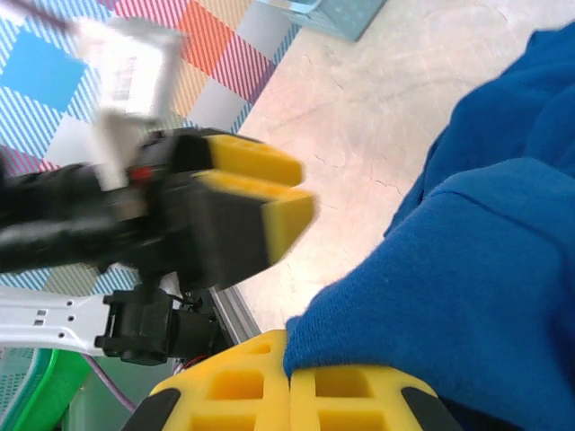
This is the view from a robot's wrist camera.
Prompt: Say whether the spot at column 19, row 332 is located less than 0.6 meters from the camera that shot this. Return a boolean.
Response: True

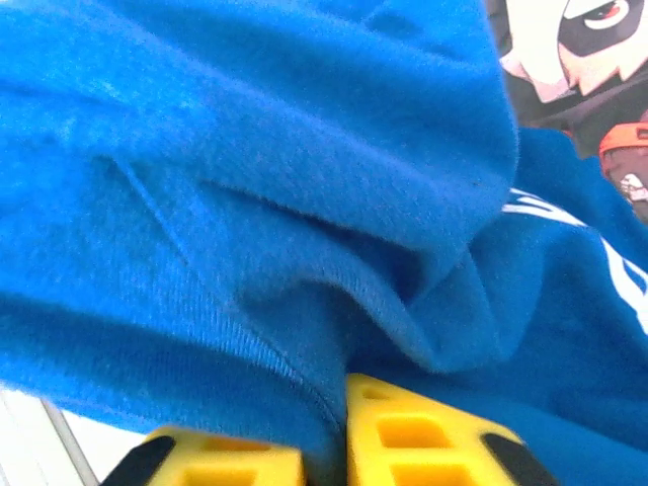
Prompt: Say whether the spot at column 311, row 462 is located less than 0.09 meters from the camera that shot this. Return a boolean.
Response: True

